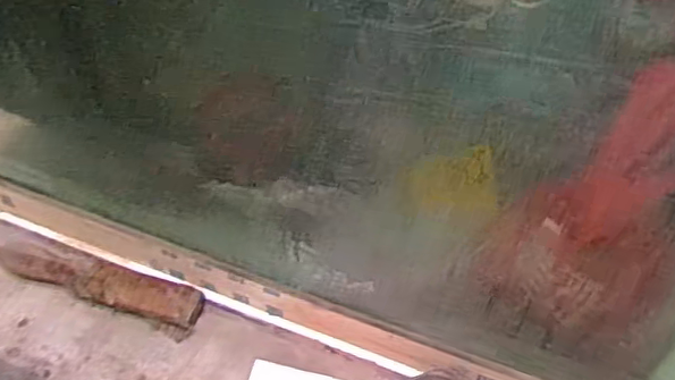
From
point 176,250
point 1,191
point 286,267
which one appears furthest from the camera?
point 1,191

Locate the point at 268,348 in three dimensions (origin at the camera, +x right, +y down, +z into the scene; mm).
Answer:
(-68, 157, 648)

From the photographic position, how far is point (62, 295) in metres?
0.700

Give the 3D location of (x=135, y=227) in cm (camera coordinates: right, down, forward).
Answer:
(-20.9, 3.9, 68.0)

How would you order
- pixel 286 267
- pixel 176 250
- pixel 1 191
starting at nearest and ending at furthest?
pixel 286 267
pixel 176 250
pixel 1 191

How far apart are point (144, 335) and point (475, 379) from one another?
337 millimetres

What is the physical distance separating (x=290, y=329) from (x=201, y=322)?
9.4 cm

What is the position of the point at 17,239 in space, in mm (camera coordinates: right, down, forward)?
(-355, 55, 726)

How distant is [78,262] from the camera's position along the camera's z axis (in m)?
0.700

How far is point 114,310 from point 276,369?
0.626 ft

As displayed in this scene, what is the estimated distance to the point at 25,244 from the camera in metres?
0.713

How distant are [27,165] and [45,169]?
0.95 inches

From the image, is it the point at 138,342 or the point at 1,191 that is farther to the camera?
the point at 1,191

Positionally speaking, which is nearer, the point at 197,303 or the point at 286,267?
the point at 286,267

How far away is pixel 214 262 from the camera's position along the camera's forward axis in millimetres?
658

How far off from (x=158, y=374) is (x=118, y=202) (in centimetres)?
17.7

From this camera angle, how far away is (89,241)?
73.5cm

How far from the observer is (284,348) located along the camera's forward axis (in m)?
0.650

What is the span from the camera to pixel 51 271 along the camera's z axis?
2.291 ft

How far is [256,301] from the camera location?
67.0 centimetres

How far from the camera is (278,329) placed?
675 mm

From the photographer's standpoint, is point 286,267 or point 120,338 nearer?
point 286,267

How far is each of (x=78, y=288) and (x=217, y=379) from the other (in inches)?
7.32
